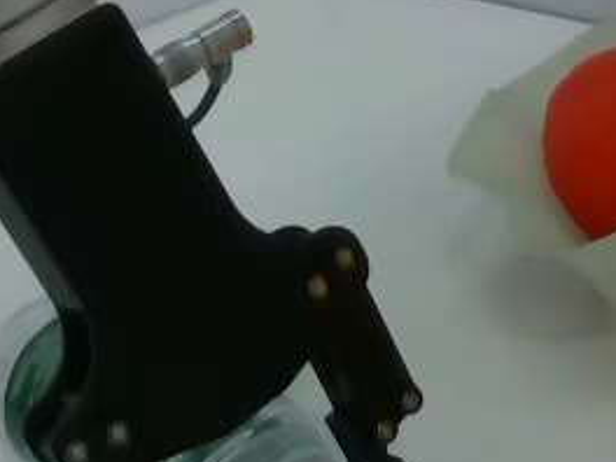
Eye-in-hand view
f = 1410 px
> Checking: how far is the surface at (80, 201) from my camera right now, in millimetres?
294 mm or so.
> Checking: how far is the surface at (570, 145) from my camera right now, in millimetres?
473 mm or so.
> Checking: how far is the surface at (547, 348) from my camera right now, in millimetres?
463 mm or so.
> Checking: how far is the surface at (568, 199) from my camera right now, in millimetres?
476 mm or so.
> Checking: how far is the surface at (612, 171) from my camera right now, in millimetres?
461 mm or so.
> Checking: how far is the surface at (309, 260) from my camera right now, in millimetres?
325 mm or so.
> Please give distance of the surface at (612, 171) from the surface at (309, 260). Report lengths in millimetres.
Approximately 170 mm.
